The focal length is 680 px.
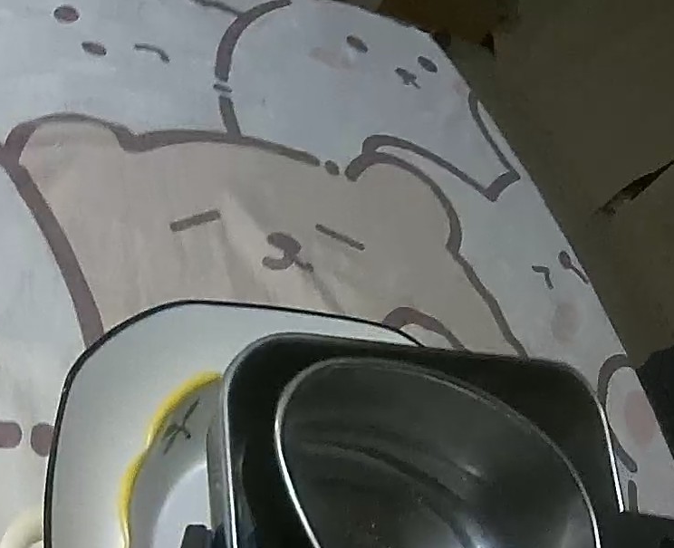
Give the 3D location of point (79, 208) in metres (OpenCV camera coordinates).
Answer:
(-0.139, -0.039, 0.351)

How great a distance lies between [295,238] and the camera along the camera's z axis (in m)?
0.417

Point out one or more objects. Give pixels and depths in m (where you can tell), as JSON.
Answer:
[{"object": "white loop handle", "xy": [14, 544]}, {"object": "dark square dish", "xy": [426, 359], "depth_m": 0.181}, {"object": "steel bowl", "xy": [435, 485], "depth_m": 0.185}, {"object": "yellow ring", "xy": [134, 470]}]

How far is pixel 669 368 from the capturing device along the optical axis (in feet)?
4.024

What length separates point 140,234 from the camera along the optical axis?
1.189 feet

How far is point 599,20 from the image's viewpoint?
99.83 inches

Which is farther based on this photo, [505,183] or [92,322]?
[505,183]

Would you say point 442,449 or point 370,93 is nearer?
point 442,449

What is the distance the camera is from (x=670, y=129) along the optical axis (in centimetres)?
229.8

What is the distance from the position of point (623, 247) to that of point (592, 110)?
1.877ft

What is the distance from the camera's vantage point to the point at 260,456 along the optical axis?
14.7 cm

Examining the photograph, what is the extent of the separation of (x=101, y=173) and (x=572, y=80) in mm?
2669

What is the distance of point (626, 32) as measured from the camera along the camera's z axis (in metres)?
2.426

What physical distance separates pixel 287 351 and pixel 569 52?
2.875 m

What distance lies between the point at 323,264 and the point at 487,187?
0.227 meters

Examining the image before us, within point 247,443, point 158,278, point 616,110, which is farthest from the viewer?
point 616,110

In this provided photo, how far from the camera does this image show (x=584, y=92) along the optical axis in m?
2.619

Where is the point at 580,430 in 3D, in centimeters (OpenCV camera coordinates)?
(7.6, 4.5, 19.5)
